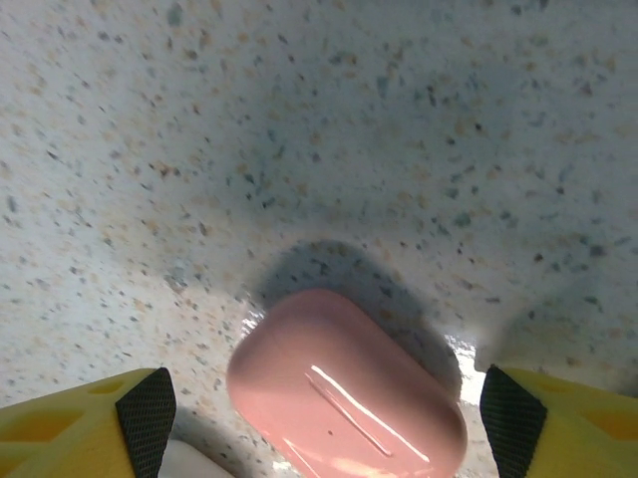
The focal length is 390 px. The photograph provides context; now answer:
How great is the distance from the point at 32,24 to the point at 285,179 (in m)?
0.08

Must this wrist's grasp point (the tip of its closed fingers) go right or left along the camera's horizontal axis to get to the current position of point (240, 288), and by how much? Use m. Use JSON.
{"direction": "left", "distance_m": 0.024}

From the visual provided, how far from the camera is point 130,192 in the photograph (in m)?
0.11

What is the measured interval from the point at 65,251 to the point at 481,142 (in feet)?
0.42

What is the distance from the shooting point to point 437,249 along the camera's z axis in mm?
94

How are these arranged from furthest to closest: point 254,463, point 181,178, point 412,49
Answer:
point 254,463 > point 181,178 > point 412,49

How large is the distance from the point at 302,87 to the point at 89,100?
0.207 feet

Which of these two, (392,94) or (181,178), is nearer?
(392,94)

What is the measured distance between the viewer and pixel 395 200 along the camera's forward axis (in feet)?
0.31

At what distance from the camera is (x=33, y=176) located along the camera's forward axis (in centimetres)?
12.2

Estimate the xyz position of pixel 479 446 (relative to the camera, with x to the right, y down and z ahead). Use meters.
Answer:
(0.044, 0.056, 0.106)

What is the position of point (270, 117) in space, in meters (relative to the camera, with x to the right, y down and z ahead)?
(-0.012, -0.031, 0.096)

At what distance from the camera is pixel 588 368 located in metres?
0.09

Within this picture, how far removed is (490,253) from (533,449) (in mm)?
41

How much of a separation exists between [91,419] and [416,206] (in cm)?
7.7

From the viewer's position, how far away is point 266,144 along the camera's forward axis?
3.87 inches

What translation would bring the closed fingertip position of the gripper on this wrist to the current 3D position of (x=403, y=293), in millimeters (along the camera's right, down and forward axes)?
(20, -22, 7)

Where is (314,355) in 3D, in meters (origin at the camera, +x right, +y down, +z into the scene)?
(-0.001, 0.026, 0.092)

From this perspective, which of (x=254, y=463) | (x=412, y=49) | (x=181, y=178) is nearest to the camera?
(x=412, y=49)

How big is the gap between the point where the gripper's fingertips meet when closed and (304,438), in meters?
0.02

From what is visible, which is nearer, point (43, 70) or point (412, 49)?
point (412, 49)

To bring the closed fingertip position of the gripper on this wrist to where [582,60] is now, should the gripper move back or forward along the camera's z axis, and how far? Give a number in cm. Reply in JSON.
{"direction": "back", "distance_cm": 1.7}

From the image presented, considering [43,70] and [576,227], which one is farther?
[43,70]

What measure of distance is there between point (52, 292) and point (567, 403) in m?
0.15

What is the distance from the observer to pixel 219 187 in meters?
0.10

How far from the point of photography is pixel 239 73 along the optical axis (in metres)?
0.10

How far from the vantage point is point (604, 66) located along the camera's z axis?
0.246ft
